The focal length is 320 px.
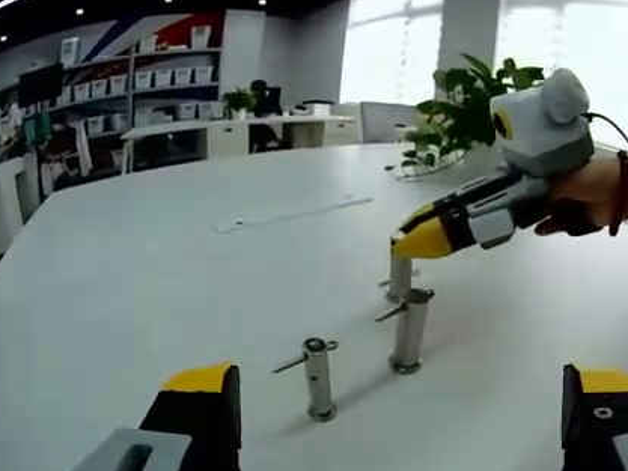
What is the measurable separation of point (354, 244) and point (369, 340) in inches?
7.20

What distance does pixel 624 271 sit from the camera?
30.2cm

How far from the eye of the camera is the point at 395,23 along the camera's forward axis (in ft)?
10.437

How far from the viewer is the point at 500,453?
136mm

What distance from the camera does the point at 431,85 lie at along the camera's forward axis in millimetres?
2907

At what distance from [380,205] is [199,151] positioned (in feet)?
9.956

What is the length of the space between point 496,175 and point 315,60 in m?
5.418

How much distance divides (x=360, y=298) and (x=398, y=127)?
64.76 inches

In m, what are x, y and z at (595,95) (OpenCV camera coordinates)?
(1.926, -1.034, 1.437)

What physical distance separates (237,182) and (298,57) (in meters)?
5.574

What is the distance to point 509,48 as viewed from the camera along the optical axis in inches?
77.64

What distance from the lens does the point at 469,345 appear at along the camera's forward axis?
0.232 meters

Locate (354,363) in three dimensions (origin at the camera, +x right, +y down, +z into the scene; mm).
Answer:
(27, 97, 228)

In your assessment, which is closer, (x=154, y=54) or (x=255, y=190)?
(x=255, y=190)

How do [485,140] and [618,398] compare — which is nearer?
[618,398]

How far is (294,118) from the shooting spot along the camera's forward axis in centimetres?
345.2

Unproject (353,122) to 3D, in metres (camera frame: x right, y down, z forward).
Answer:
(0.410, -1.289, 3.477)

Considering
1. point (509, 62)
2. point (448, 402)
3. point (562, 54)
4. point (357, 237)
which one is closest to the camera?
point (448, 402)

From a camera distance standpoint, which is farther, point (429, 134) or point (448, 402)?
point (429, 134)

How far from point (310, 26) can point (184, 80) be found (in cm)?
238.1

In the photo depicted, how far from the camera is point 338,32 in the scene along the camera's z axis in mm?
4213

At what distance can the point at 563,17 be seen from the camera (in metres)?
1.445

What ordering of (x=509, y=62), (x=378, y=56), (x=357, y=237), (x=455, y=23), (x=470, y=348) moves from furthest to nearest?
1. (x=378, y=56)
2. (x=455, y=23)
3. (x=509, y=62)
4. (x=357, y=237)
5. (x=470, y=348)
